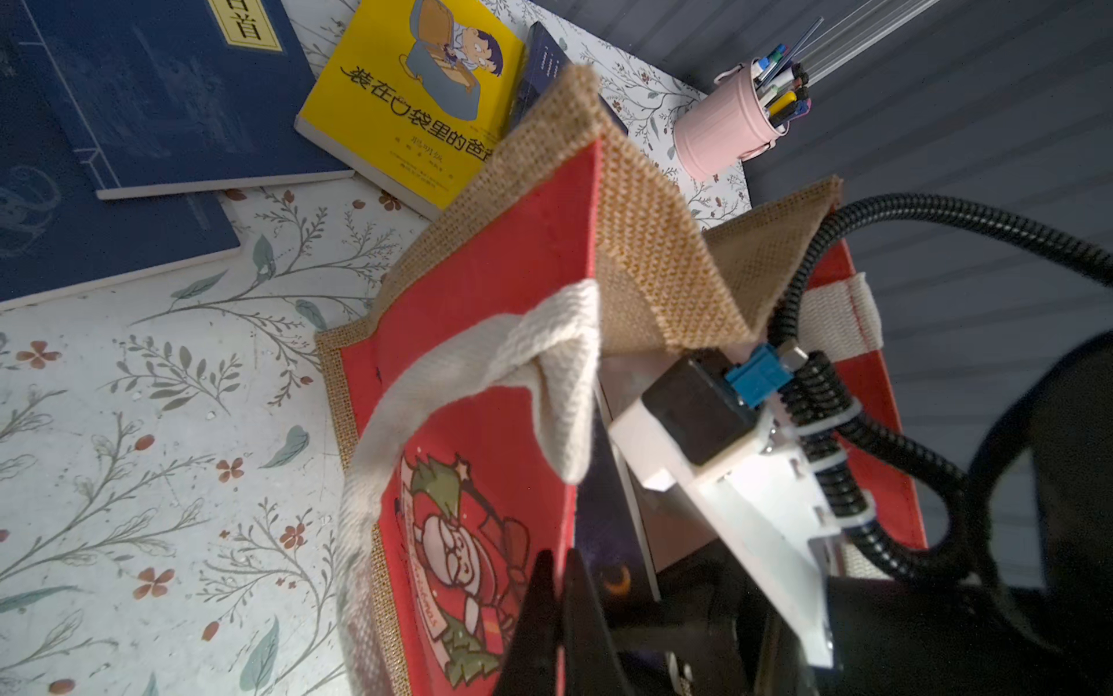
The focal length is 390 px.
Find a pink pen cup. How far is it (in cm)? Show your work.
Position in the image: (724, 131)
Opposite edges: (704, 99), (744, 160)
Apparent span = sqrt((744 - 704)^2 + (160 - 99)^2) = 73 px
Physical span ≈ 9.2 cm
Depth = focal length * physical span / apparent span = 390 * 9.2 / 73 = 49.2 cm
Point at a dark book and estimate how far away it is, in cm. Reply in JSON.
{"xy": [542, 59], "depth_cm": 38.0}
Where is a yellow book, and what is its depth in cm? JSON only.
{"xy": [407, 105], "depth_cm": 29.8}
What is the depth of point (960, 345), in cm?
49.9
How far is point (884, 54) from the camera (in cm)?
54.1
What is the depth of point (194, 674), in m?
0.20
